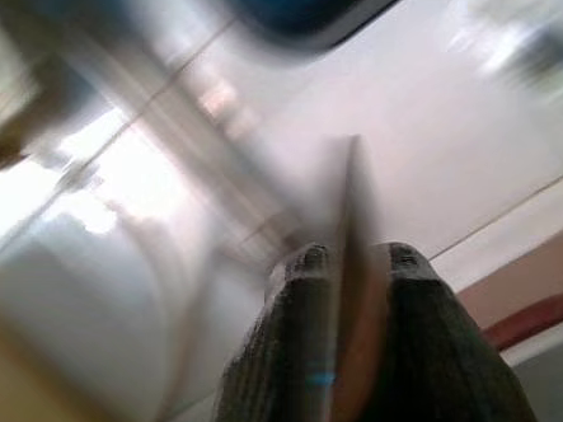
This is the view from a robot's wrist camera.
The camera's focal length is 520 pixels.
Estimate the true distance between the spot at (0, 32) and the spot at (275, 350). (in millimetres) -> 189 mm.
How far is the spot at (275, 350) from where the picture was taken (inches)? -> 2.6 in.
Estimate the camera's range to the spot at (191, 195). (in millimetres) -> 412 mm.
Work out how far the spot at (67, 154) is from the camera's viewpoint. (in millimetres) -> 429 mm.
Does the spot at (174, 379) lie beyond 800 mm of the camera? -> No.
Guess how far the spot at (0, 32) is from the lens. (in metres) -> 0.197 m.
